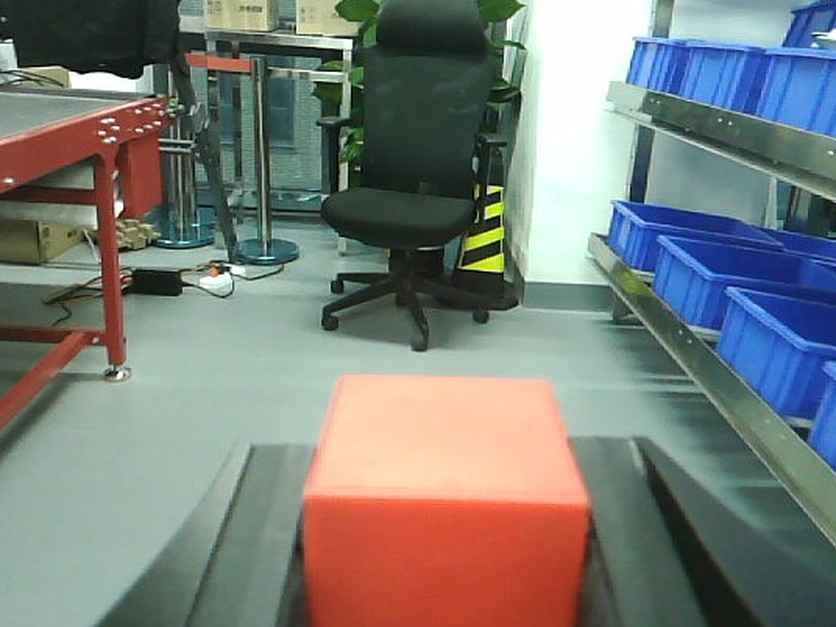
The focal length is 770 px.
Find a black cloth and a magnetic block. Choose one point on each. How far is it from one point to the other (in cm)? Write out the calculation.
Black cloth: pixel (80, 7), depth ≈ 217.7 cm
Magnetic block: pixel (448, 495), depth ≈ 8.2 cm
Offset in the image plane ≈ 127.2 cm
Depth offset = 217.7 − 8.2 = 209.5 cm
Straight-line distance = √(offset in the image plane² + depth offset²) = √(127.2² + 209.5²) = 245.1 cm
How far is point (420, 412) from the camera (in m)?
0.097
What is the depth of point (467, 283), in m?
3.018
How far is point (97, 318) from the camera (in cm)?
266.8
